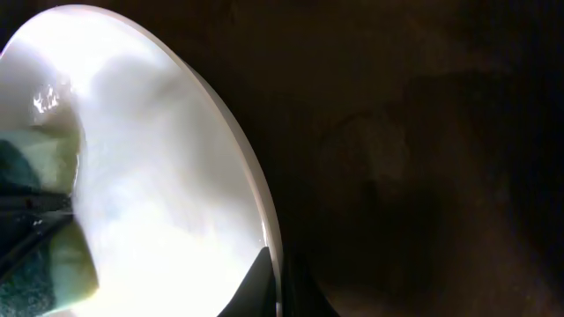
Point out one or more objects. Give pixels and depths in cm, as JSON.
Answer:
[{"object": "plate", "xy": [159, 166], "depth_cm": 12.3}]

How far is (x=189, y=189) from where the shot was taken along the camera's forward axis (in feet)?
0.381

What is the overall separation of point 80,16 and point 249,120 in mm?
86

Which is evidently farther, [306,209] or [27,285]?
[27,285]

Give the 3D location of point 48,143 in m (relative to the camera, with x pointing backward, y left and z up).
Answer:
(-0.149, 0.121, 0.007)

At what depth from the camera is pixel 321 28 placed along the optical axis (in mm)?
89

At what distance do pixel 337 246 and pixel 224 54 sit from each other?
0.080 m

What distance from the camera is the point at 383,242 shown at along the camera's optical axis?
0.291 feet

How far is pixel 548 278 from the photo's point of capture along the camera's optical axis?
2.81 inches

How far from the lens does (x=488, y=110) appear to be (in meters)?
0.073

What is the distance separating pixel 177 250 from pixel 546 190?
12.6cm

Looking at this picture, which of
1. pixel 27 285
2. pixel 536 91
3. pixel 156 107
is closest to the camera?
pixel 536 91

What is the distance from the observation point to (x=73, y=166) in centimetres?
14.8

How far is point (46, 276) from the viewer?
144 millimetres

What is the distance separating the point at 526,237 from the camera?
7.2 cm

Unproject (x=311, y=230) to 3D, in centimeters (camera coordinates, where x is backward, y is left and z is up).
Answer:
(-9.9, -1.1, -2.5)

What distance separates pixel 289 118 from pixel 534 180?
0.224ft

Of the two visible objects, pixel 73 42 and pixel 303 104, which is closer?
pixel 303 104
